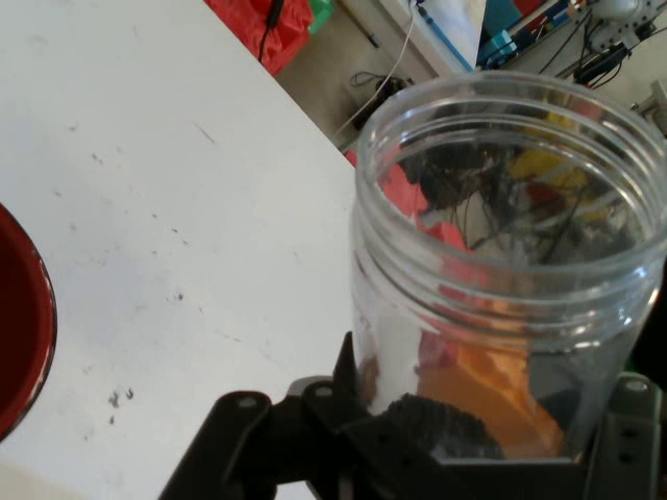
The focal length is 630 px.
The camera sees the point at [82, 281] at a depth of 38.1 cm.
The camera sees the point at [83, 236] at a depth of 39.8 cm.
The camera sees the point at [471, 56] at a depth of 125.0 cm.
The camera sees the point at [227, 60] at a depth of 62.1 cm.
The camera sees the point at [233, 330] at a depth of 45.3 cm.
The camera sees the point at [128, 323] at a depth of 39.1 cm.
